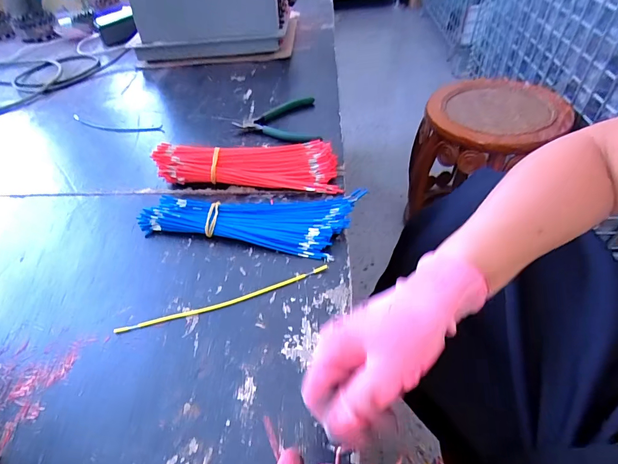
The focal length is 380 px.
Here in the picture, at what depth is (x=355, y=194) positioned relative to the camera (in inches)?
19.29

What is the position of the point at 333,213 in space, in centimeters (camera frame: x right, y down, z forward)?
(2.7, -2.0, 45.8)

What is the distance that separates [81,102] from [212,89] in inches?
10.28

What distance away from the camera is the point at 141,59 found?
0.83 meters

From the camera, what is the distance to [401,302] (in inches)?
9.94

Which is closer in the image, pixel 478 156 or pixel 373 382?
pixel 373 382

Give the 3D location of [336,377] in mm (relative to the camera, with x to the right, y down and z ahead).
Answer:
(17, 96, 246)

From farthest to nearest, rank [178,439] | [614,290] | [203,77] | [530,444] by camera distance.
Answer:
1. [203,77]
2. [614,290]
3. [530,444]
4. [178,439]

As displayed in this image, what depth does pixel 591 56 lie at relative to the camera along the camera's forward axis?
3.080 feet

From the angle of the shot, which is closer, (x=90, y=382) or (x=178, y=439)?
(x=178, y=439)

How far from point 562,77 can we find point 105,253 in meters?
1.13

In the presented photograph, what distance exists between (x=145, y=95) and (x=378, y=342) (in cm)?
71.1

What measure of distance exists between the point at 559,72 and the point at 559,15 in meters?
0.14

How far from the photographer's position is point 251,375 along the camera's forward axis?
1.075 ft

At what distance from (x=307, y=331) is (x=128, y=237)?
0.870 feet

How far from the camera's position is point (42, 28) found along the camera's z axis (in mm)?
1002

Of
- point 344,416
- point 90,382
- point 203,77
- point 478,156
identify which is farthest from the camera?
point 478,156

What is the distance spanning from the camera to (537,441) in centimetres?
37.7

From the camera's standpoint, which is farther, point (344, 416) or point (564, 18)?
point (564, 18)

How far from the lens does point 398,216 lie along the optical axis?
4.396 feet

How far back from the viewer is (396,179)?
4.769 ft

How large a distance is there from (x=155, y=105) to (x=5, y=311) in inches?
18.29

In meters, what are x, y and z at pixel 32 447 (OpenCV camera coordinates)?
(-0.234, 0.182, 0.283)
